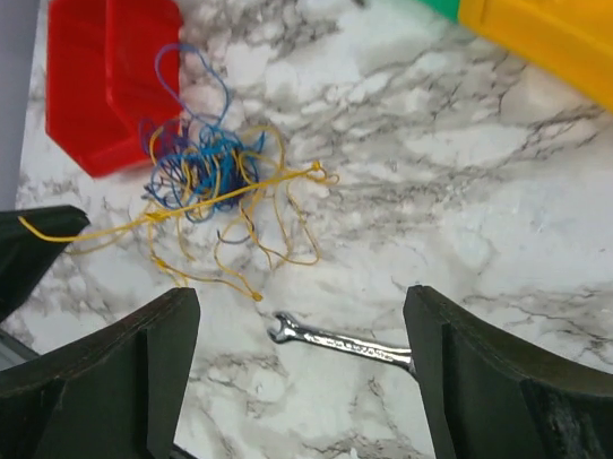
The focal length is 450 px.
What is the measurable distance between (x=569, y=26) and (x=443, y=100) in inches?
3.50

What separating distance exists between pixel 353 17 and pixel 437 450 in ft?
1.002

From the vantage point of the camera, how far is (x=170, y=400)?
11.9 centimetres

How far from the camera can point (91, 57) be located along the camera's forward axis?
0.482m

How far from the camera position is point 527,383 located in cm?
6.6

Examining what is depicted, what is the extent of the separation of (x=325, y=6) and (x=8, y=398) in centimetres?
35.2

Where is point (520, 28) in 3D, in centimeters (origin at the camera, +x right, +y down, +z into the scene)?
(10.9, -10.2, 22.2)

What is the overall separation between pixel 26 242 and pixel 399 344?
24.5 cm

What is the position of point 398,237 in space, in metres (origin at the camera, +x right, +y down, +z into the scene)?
(0.062, 0.006, 0.297)

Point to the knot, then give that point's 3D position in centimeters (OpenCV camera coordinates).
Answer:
(208, 166), at (-7.6, -4.9, 34.9)

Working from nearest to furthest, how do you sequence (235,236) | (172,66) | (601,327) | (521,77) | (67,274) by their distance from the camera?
(601,327) < (521,77) < (235,236) < (172,66) < (67,274)

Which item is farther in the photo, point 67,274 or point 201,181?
point 67,274

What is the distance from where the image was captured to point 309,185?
34.4cm

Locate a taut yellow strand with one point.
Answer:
(205, 204)

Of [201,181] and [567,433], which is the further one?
[201,181]

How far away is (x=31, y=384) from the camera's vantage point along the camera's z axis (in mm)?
70

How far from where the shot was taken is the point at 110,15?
38.7 centimetres

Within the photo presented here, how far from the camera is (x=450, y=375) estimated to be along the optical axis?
101mm

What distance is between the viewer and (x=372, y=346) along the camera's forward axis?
0.301 metres
